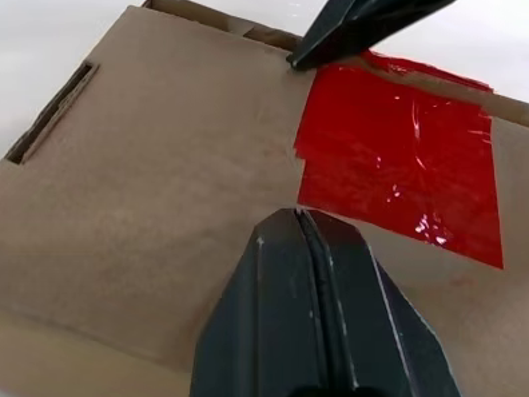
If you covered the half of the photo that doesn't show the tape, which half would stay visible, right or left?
Right
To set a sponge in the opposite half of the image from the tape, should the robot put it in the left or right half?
Left
